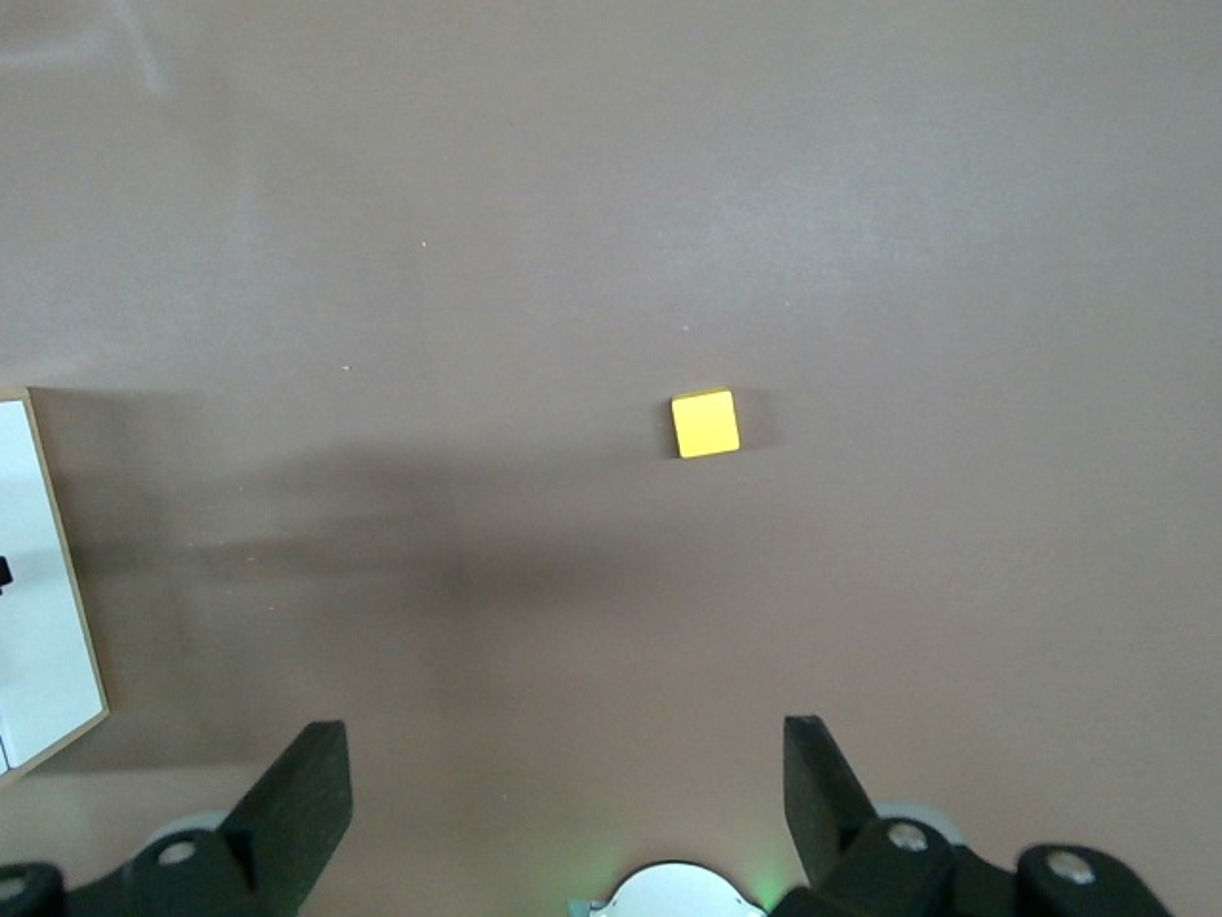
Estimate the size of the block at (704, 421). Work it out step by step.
Real size ≈ 5.2 cm
Opposite edges: (700, 393), (710, 453)
Apparent size = √((710 − 700)² + (453 − 393)²) = 61 px
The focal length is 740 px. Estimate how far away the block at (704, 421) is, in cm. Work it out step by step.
Distance from the camera = focal length × real size / apparent size = 740 × 5.2 / 61 = 63.1 cm
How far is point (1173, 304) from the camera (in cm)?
60.6
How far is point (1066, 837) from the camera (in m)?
0.697
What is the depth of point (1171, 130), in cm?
58.4
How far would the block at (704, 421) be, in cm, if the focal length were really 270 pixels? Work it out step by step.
Distance from the camera = focal length × real size / apparent size = 270 × 5.2 / 61 = 23.0 cm
